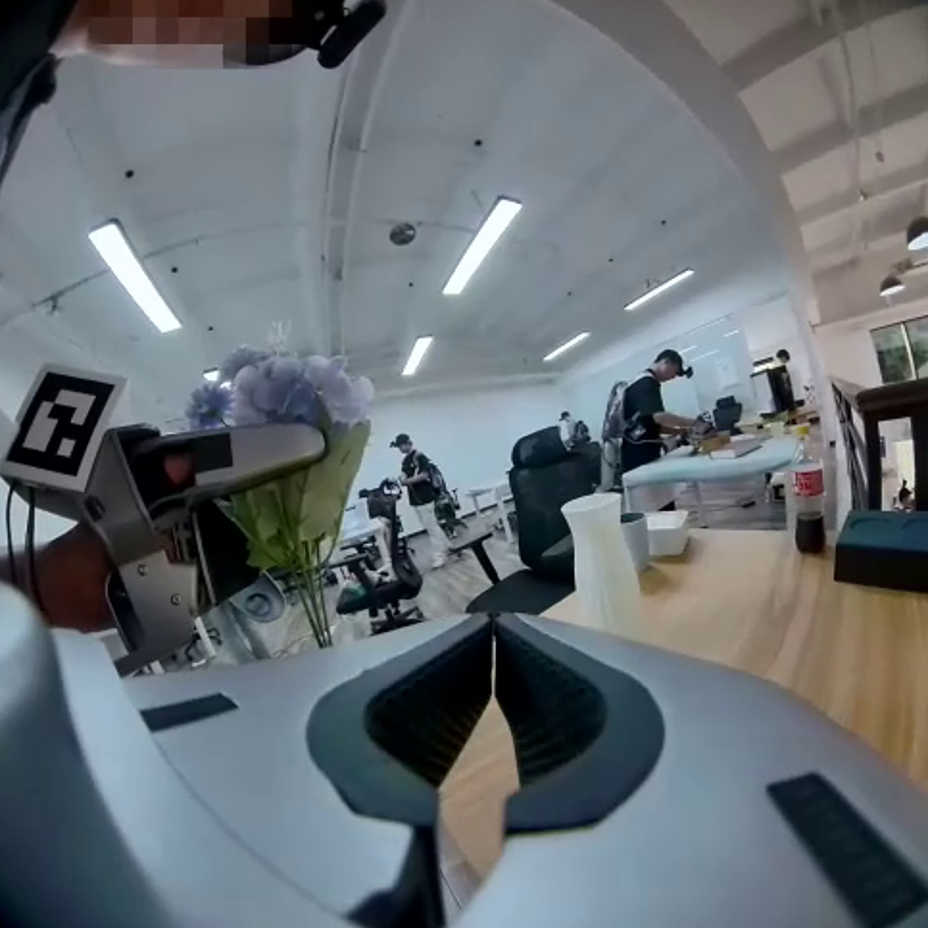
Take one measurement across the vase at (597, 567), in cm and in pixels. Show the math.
Real size ≈ 7.5 cm
Edges: (575, 571), (632, 562)
Apparent size = √((632 − 575)² + (571 − 562)²) = 58 px
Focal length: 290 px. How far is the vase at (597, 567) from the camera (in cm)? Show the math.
Depth = focal length × real size ÷ apparent size = 290 × 7.5 ÷ 58 = 37.5 cm
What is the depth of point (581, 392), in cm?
619.1
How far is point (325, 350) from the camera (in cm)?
378.5
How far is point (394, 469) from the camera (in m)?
5.06
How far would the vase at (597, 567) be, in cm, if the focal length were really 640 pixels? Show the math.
Depth = focal length × real size ÷ apparent size = 640 × 7.5 ÷ 58 = 82.8 cm
